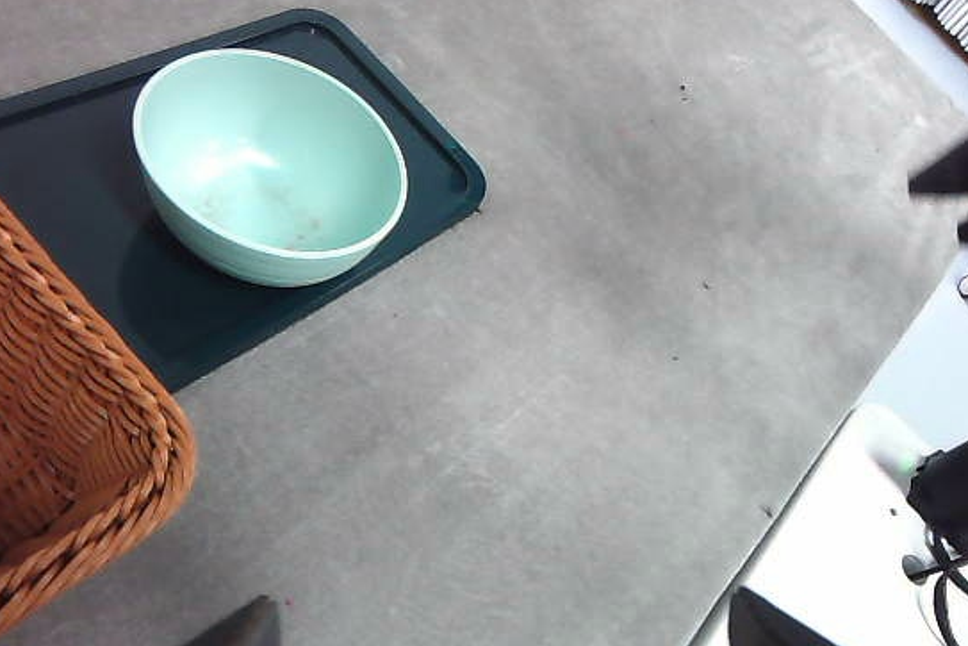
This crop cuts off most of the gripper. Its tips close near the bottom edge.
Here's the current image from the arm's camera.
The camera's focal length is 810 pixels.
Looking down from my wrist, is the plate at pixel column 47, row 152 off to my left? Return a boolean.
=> True
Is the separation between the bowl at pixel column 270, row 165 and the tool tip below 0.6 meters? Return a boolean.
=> True
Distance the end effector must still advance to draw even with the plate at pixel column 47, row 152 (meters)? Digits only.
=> 0.299
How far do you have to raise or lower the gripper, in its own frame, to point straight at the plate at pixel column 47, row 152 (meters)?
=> 0.055 up
